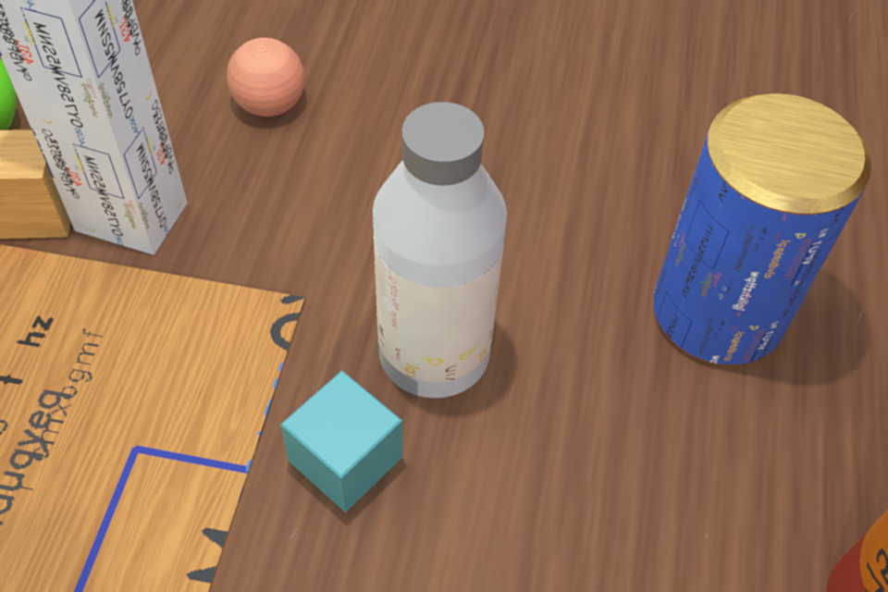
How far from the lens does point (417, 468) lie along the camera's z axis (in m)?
0.46

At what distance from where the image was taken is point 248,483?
0.45 m

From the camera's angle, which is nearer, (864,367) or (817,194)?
(817,194)

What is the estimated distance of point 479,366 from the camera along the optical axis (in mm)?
476

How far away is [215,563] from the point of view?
16.88 inches

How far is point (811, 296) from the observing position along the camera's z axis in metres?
0.52

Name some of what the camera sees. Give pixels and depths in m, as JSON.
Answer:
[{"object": "cube", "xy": [343, 440], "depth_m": 0.426}, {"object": "can", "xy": [758, 225], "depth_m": 0.409}]

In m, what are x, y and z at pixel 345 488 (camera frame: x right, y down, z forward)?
(-0.041, 0.081, 0.428)

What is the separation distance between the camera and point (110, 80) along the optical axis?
17.17 inches

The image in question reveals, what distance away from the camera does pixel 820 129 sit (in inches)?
16.47

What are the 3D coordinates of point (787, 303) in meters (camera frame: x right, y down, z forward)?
(0.152, 0.003, 0.453)

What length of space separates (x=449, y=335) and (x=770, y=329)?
0.497ft

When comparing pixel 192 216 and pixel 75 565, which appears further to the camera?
pixel 192 216

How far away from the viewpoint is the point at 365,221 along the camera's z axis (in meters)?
0.54

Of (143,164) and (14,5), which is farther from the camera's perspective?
(143,164)

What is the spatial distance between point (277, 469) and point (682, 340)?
0.20 metres

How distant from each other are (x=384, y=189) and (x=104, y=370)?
174 millimetres

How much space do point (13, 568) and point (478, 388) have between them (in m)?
0.22
